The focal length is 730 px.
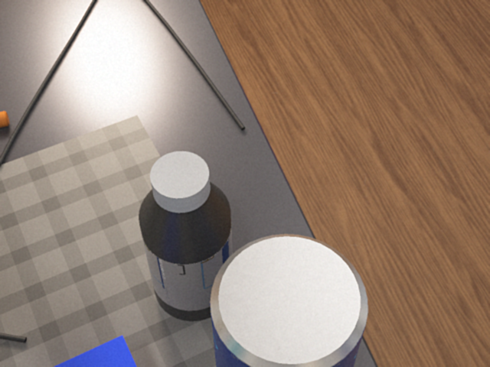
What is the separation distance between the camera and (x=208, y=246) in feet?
1.282

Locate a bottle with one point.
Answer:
[184,234]

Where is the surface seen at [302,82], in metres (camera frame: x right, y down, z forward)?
(0.115, -0.201, 1.466)

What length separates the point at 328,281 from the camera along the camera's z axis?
347 millimetres

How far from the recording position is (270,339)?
33.0 cm

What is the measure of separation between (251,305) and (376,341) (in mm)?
846

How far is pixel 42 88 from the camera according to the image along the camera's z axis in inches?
22.38

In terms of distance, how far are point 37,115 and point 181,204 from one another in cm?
23.3

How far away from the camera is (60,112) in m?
0.558

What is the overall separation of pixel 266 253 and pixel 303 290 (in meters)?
0.026

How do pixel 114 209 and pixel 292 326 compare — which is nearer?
pixel 292 326

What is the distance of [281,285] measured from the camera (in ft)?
1.135

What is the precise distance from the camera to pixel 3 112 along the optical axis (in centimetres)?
54.4

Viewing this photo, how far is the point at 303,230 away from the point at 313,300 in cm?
15.5

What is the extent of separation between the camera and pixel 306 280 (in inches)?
13.68

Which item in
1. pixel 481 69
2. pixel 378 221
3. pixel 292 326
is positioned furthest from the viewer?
pixel 481 69

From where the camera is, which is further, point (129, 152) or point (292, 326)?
point (129, 152)

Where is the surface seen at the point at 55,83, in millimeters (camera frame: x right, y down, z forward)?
(-148, -78, 576)
